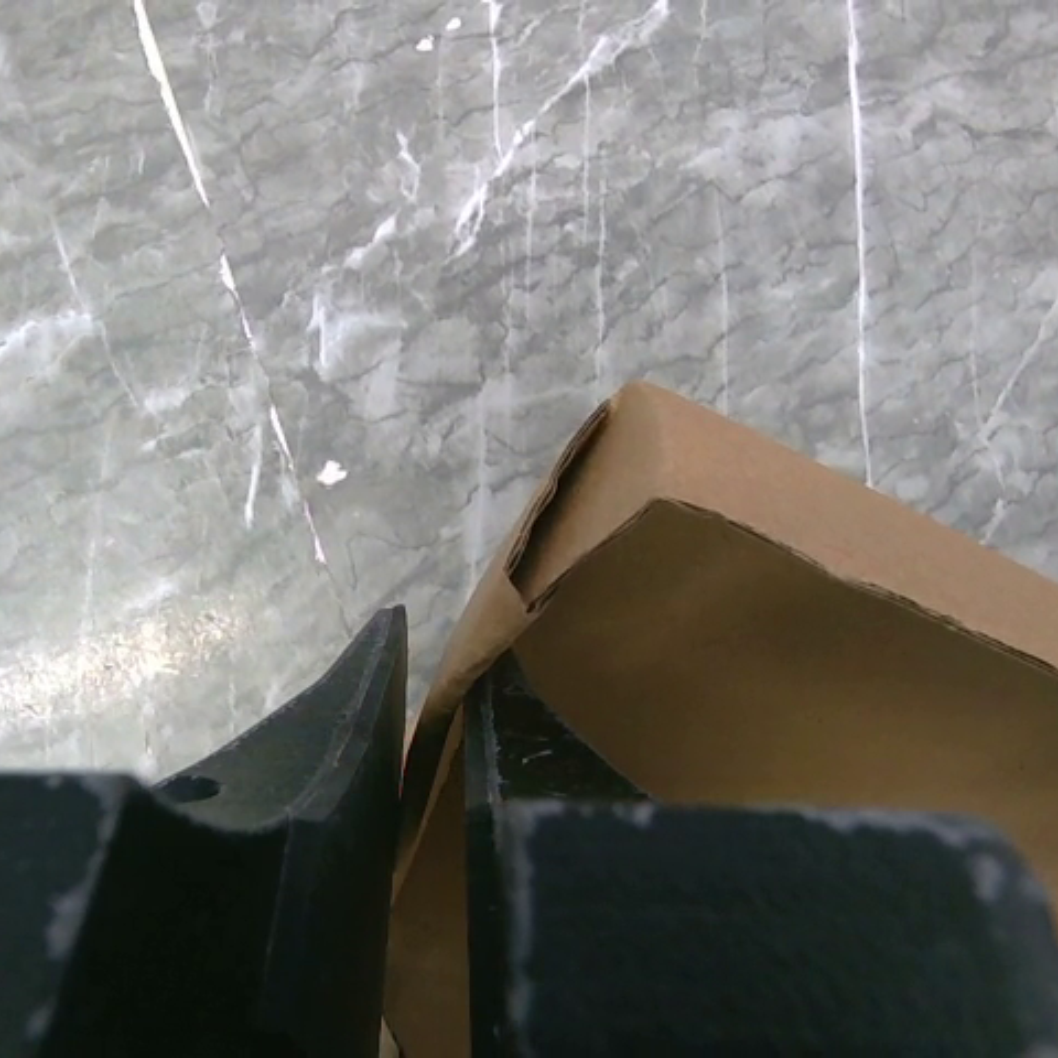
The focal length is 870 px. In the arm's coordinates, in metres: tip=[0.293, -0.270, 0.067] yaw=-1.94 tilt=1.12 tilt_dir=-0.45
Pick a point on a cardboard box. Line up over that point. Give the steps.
Cardboard box: pixel (754, 629)
Where the gripper would land: (409, 661)
Error right in the picture: about 0.067 m
Error up in the picture: about 0.006 m
Picture right, in the arm's axes = (cos(yaw), sin(yaw)) = (cos(-1.94), sin(-1.94)) = (-0.361, -0.933)
Picture up, in the arm's axes = (-sin(yaw), cos(yaw)) = (0.933, -0.361)
Move = error right * picture right + error up * picture up = 0.067 * (-0.361, -0.933) + 0.006 * (0.933, -0.361) = (-0.019, -0.065) m
Target = tip + move = (0.293, -0.270) + (-0.019, -0.065) = (0.274, -0.335) m
Length of the move = sqrt((-0.019)^2 + (-0.065)^2) = 0.068 m
Lined up before the move (within 0.02 m)? 0.068 >= 0.02, so no
